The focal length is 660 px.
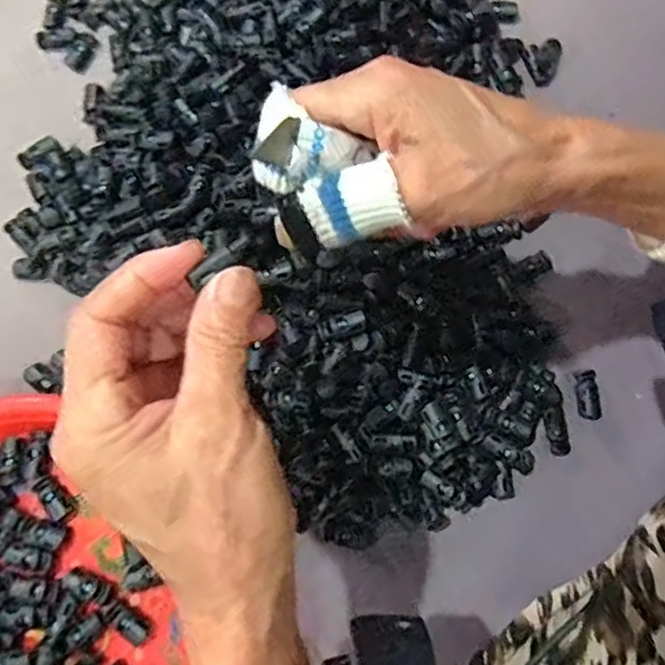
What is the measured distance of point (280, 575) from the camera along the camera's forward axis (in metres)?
0.237

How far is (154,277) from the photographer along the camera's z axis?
0.227 meters

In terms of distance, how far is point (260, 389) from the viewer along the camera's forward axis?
400mm

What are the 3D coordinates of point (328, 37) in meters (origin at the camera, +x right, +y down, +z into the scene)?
(-0.003, -0.185, 0.391)

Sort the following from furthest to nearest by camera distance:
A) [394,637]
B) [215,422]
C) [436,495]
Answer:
[436,495] → [394,637] → [215,422]

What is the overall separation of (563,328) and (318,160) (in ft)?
0.778

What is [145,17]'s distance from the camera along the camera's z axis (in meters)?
0.454

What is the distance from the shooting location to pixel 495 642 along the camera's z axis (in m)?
0.382

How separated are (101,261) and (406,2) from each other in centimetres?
25.1

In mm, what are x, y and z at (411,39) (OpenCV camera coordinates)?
(51, -189, 399)

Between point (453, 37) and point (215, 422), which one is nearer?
point (215, 422)

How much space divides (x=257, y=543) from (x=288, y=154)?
0.126m

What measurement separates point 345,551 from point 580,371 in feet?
0.577

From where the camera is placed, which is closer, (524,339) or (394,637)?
(394,637)

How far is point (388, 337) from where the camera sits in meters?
0.382

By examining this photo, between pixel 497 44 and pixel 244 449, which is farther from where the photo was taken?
pixel 497 44

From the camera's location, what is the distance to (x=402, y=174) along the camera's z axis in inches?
8.50

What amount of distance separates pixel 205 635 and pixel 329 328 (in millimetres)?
183

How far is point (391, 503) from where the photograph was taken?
0.397 m

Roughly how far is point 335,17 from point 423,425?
0.843ft

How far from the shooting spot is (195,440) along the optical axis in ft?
0.704

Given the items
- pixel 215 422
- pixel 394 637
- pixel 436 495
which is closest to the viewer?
pixel 215 422

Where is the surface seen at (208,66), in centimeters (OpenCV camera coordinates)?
(-7.8, -16.8, 40.4)
